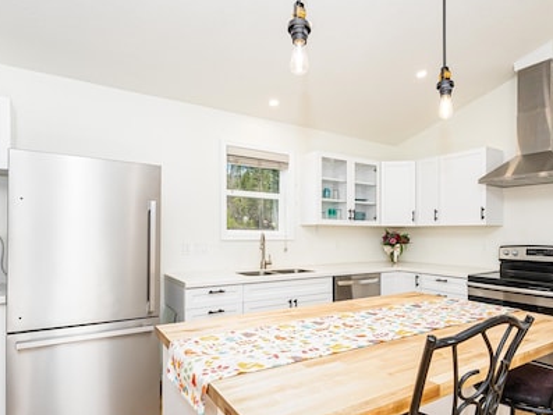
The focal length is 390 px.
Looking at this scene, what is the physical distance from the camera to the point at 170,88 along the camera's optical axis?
3.44m

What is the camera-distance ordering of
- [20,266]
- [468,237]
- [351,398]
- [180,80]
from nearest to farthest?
[351,398] < [20,266] < [180,80] < [468,237]

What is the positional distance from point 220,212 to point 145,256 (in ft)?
3.66

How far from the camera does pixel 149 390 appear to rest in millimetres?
2703

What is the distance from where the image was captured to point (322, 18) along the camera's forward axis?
2808 millimetres

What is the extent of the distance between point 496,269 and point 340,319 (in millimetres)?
2864

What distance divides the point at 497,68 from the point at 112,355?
13.3ft

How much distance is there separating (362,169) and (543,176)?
6.24ft

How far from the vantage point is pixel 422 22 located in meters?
2.95

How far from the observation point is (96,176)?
104 inches

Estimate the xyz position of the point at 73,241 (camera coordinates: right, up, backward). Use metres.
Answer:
(-1.26, -0.23, -2.54)

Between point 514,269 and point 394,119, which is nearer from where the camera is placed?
point 514,269

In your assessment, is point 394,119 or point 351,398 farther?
point 394,119

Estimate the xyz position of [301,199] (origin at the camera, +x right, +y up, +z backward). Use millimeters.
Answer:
(296, 70, -4232)

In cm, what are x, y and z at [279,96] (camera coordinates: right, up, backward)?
(5, 102, -370)

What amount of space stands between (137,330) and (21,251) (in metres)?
0.84

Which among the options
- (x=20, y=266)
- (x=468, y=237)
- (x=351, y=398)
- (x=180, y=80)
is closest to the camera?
(x=351, y=398)

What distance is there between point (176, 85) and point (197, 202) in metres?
1.01

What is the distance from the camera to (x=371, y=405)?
2.95ft

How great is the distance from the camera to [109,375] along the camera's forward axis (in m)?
2.59

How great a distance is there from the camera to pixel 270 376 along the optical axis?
1.10 m

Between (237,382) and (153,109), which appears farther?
(153,109)

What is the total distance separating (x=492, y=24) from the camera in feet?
9.85
